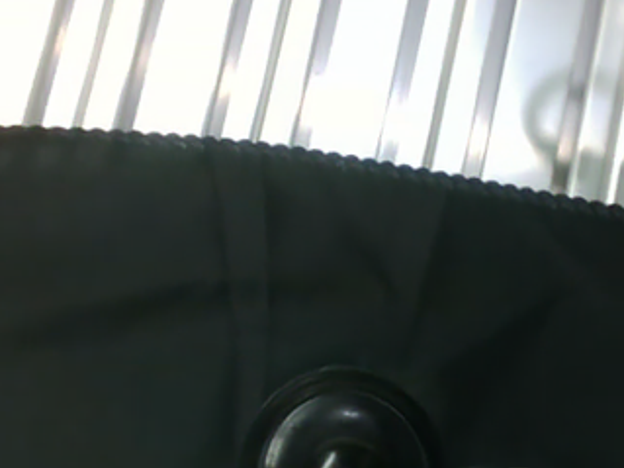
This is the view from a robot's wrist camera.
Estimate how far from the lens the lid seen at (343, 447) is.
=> That's 0.241 meters.
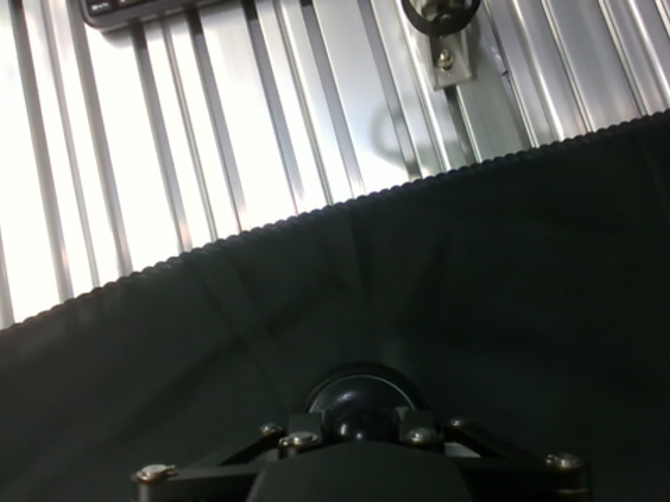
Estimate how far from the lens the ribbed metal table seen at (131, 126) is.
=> That's 0.440 meters.
